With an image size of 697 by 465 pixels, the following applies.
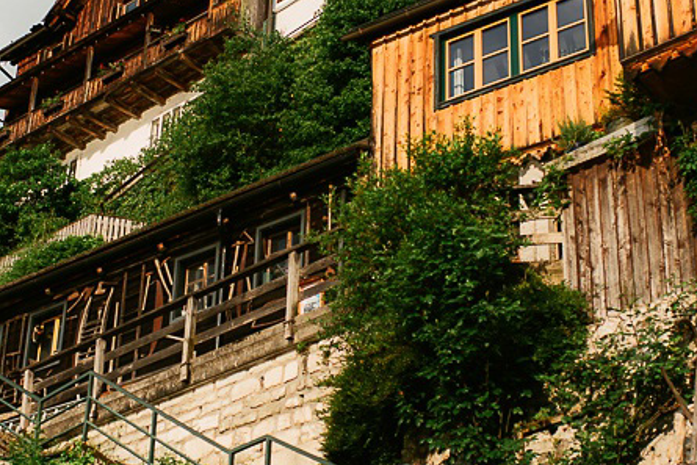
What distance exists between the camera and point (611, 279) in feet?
49.7

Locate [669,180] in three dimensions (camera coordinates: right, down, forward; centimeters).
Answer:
(361, -58, 1509)

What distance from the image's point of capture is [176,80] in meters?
35.7

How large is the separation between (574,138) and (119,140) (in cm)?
2300

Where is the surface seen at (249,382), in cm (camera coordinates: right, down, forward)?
(-130, 197, 1753)

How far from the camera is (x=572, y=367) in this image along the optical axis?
47.0 ft

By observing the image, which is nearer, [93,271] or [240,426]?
[240,426]

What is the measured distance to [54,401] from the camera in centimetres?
2161

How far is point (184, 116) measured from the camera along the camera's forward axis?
31669mm

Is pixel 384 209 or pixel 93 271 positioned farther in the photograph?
pixel 93 271

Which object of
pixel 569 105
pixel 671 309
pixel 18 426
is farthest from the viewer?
pixel 18 426

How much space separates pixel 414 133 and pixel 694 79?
4511 mm

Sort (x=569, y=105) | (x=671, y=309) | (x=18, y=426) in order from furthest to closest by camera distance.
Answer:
(x=18, y=426) → (x=569, y=105) → (x=671, y=309)

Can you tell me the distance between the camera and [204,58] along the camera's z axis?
3464 centimetres

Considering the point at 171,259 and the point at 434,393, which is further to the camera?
the point at 171,259

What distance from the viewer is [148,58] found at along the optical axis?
36432 millimetres

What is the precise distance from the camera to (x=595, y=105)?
16.4 m

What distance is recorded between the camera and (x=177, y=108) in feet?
116

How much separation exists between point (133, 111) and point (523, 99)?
843 inches

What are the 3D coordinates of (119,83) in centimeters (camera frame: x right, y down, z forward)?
(-625, -407, 3615)

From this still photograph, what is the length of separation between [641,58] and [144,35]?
1021 inches

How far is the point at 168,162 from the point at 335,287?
51.3 feet

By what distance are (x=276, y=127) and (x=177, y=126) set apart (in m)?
4.97
